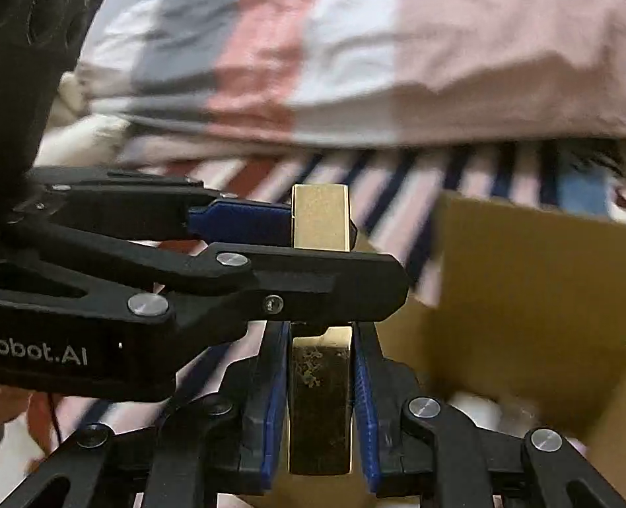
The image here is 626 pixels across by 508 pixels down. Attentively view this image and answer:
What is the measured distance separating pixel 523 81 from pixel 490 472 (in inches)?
19.10

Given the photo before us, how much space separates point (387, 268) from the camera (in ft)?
0.34

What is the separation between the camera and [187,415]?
75mm

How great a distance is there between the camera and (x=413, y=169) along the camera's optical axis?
21.48 inches

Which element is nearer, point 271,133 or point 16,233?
point 16,233

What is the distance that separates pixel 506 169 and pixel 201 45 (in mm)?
564

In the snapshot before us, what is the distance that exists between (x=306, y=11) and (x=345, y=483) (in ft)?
2.21

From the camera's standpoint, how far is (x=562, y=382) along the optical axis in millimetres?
218

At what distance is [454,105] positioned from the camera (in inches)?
18.77

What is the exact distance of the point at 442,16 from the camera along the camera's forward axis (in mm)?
482

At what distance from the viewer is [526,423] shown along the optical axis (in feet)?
0.78

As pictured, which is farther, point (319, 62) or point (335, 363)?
point (319, 62)

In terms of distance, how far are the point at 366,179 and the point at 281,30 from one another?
1.003 ft

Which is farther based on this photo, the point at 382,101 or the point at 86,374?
the point at 382,101

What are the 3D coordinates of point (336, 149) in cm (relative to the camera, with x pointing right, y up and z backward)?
(3.7, 16.5, -62.9)

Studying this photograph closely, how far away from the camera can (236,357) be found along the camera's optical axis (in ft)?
1.22

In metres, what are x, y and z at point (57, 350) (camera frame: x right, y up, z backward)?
(-0.040, -0.016, -0.054)

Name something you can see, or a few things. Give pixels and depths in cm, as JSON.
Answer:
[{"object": "gold box", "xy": [319, 396], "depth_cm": 10.6}]
